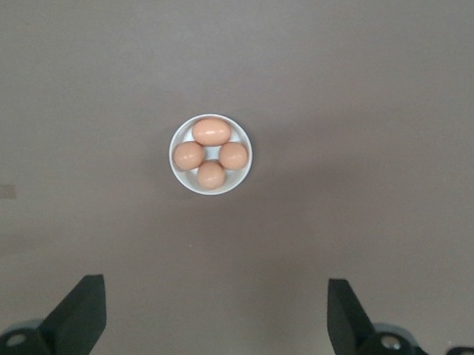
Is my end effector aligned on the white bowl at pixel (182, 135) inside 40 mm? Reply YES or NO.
NO
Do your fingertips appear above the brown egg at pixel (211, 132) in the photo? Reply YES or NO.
NO.
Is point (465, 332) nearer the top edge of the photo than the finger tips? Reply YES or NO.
NO.
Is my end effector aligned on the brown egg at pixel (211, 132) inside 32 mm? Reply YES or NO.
NO
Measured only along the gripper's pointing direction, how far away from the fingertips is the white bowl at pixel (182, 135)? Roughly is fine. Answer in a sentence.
Along where the gripper points, the separation between its tips and the white bowl at pixel (182, 135) is 16 in.
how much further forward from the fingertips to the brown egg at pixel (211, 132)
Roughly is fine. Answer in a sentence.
Counting only the direction the gripper points, the brown egg at pixel (211, 132) is ahead of the jaw tips by 15 in.
